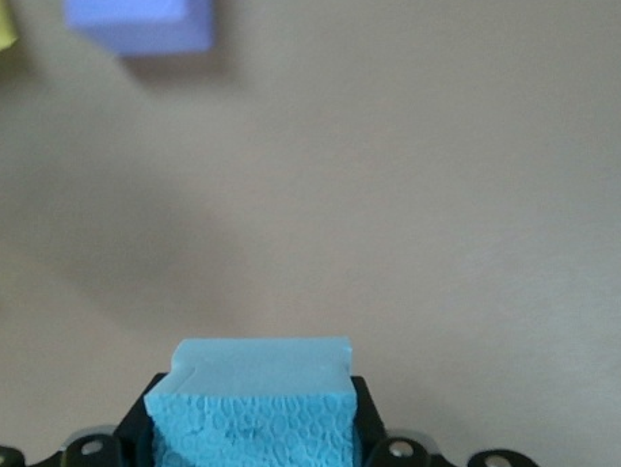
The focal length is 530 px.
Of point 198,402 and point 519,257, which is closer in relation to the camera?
point 198,402

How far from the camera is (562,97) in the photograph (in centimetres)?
30.2

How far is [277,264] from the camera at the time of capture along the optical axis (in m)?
0.314

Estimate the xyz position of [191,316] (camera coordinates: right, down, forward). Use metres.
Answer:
(-0.072, 0.051, 0.317)

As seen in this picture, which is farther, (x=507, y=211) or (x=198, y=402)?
(x=507, y=211)

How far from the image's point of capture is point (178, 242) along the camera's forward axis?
1.029ft

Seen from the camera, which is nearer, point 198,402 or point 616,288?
point 198,402

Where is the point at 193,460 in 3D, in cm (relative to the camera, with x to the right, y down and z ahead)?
(-2.9, 5.6, 13.0)

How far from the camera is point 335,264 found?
313 mm

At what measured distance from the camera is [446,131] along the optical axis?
0.305 meters

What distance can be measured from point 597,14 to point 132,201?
289 mm

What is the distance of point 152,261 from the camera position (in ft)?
1.034

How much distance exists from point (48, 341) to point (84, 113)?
0.467 ft

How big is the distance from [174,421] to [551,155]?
26.2cm

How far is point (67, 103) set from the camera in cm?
30.8

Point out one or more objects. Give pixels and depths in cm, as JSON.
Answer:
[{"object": "light-blue block", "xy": [248, 439], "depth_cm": 13.0}]

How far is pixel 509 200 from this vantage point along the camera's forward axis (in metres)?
0.308

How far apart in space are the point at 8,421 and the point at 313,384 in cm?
27.9
